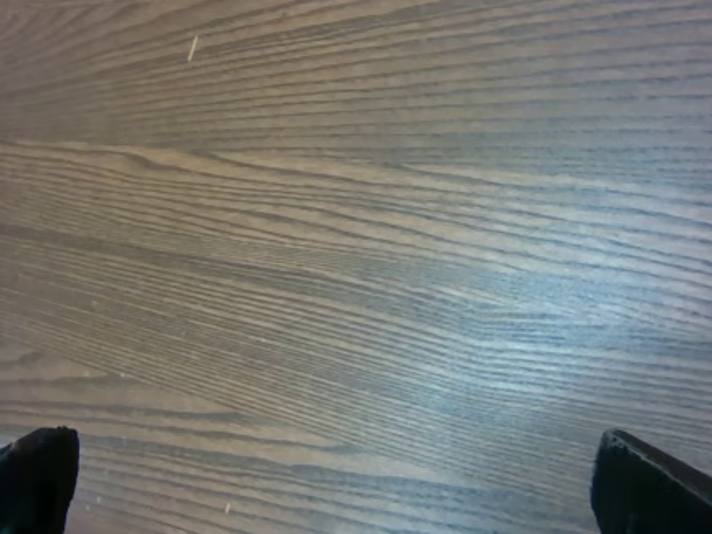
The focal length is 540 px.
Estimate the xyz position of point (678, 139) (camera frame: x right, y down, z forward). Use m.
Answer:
(0.160, -0.063, 0.271)

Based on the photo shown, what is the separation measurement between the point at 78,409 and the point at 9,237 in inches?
6.37

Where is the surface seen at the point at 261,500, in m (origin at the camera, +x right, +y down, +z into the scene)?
(-0.055, 0.137, 0.312)

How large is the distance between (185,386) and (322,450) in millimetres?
103

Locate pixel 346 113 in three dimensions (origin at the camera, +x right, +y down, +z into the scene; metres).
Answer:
(-0.006, -0.097, 0.337)

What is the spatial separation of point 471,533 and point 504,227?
0.518 ft

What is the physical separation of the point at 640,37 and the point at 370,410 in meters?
0.25

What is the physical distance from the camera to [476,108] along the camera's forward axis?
1.013ft

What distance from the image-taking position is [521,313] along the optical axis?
282 mm

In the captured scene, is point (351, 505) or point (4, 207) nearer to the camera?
point (351, 505)

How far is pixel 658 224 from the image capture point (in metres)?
0.27

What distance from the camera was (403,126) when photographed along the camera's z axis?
322 millimetres

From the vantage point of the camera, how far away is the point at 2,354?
0.40 meters

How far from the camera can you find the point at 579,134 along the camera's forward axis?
28.7 centimetres

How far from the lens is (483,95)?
0.31 m

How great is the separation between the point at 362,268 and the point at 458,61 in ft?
0.44

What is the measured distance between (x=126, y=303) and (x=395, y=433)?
0.21 meters

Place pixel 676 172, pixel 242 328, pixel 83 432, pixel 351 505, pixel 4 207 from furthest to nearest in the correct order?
pixel 4 207 → pixel 83 432 → pixel 242 328 → pixel 351 505 → pixel 676 172

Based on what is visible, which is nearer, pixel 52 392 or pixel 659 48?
pixel 659 48

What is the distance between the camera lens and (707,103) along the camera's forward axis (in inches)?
10.61

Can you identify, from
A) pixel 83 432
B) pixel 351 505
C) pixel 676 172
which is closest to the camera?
pixel 676 172

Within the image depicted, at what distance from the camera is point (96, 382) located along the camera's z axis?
0.37m
